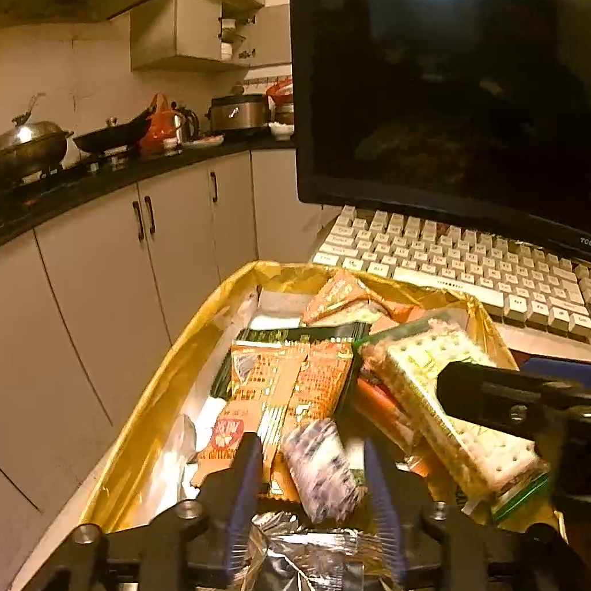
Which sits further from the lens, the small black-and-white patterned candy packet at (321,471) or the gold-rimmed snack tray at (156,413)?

That's the gold-rimmed snack tray.

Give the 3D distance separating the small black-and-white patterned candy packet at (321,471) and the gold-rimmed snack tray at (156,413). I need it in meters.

Close to 0.087m.

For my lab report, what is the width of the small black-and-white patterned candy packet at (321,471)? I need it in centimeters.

Looks like 2.0cm.

